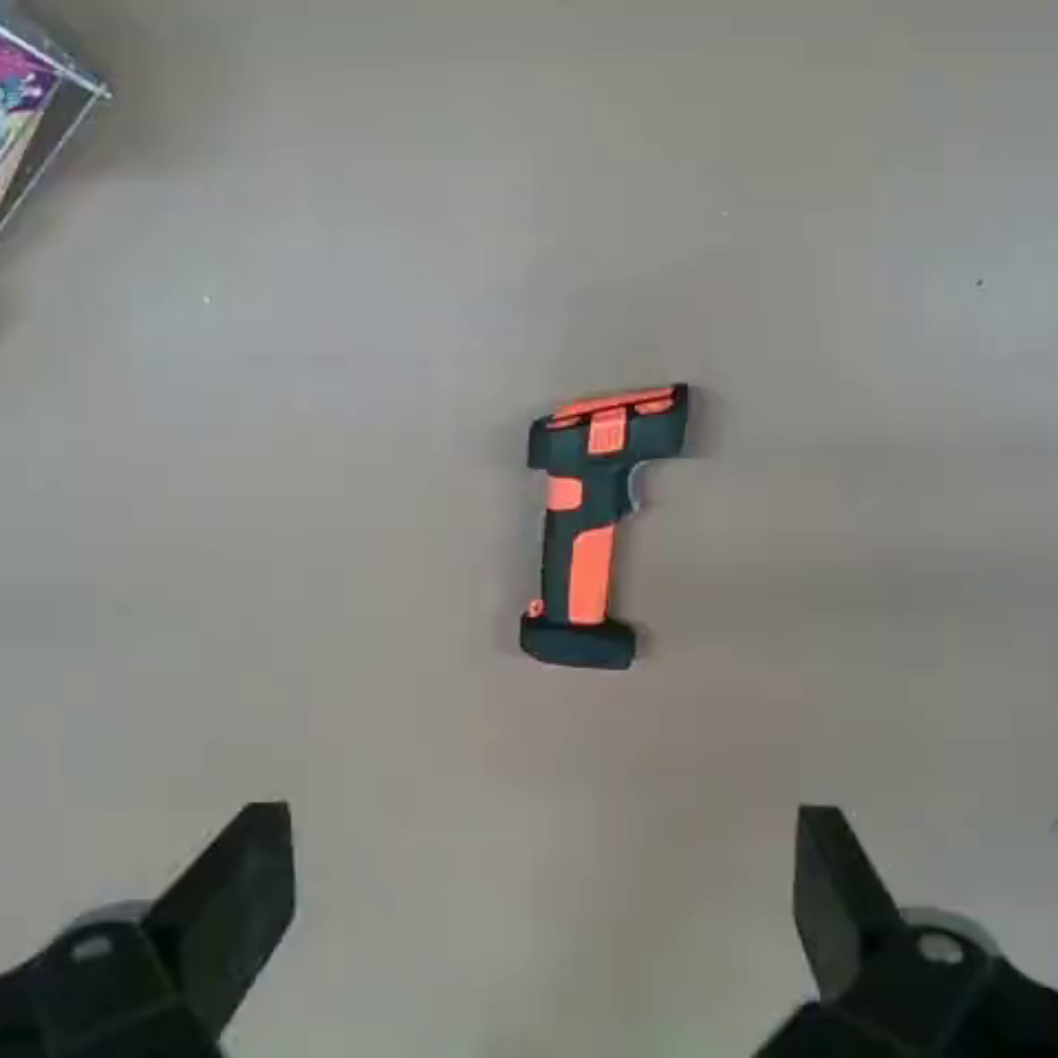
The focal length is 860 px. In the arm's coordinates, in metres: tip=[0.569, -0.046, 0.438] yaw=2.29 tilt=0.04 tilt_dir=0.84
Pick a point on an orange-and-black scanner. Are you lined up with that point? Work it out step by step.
Orange-and-black scanner: pixel (587, 446)
Where the gripper would land: (589, 510)
Offset right in the image ≈ -0.001 m
Offset up in the image ≈ 0.043 m
Image right, in the arm's axes = (cos(yaw), sin(yaw)) = (cos(2.29), sin(2.29)) = (-0.659, 0.752)
Image up, in the arm's axes = (-sin(yaw), cos(yaw)) = (-0.752, -0.659)
Move = offset right × image right + offset up × image up = -0.001 × (-0.659, 0.752) + 0.043 × (-0.752, -0.659) = (-0.032, -0.029) m
New position = tip + move = (0.569, -0.046) + (-0.032, -0.029) = (0.537, -0.075) m
Distance to move = √((-0.032)² + (-0.029)²) = 0.043 m
Lined up (within 0.02 m)? 0.043 ≥ 0.02, so no
